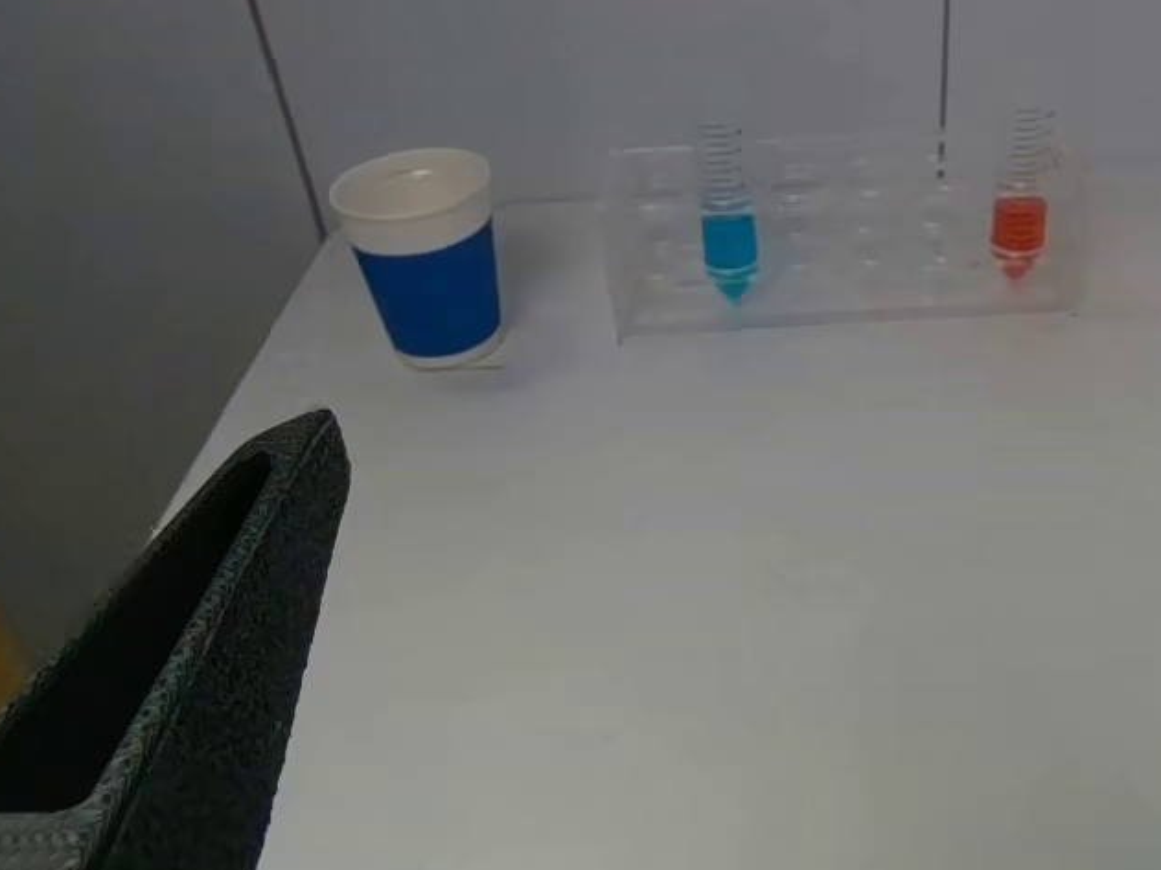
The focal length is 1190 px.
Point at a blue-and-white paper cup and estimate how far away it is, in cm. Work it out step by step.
Pixel: (411, 197)
Opposite edges: (405, 152), (425, 368)
Size in pixels = √((425 - 405)² + (368 - 152)²) = 217 px
Actual size ≈ 11.1 cm
Distance = focal length · actual size / size in pixels = 1190 · 11.1 / 217 = 60.9 cm
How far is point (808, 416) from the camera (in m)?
0.557
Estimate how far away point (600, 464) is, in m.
0.538
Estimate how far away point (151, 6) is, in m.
0.706
